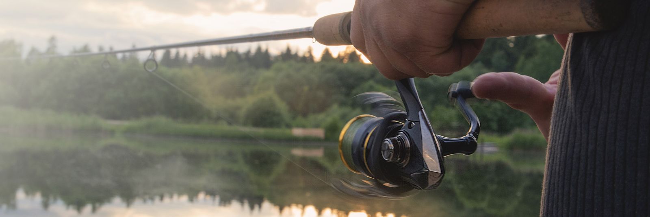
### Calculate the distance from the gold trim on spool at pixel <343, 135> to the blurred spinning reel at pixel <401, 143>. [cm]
roughly 10.5 cm

